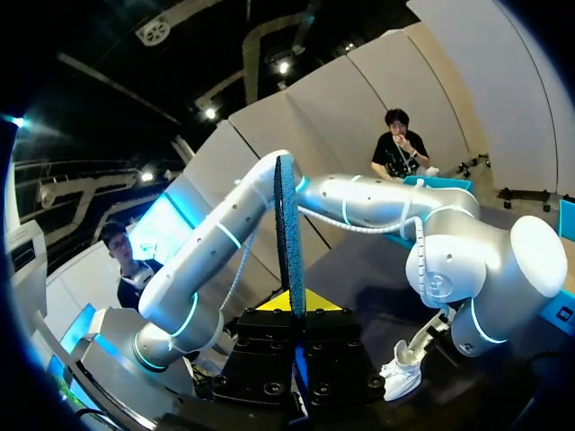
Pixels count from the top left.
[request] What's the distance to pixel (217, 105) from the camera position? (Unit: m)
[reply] 4.00 meters.
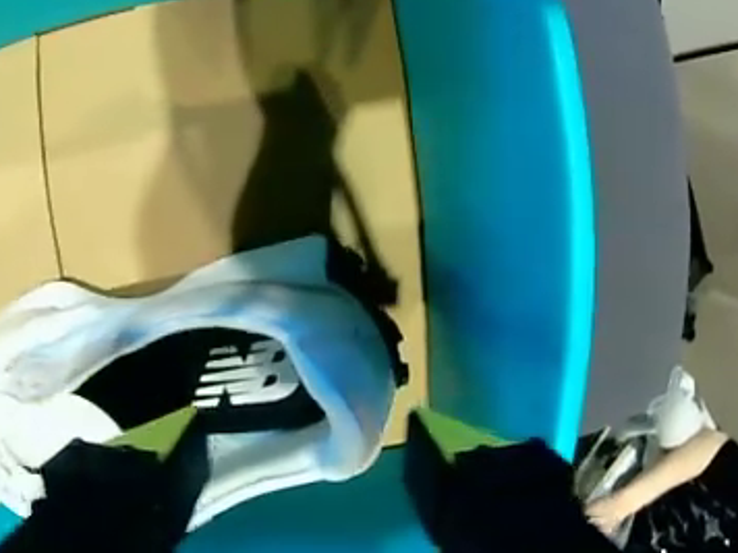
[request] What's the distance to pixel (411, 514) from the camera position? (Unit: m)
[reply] 0.20 meters.
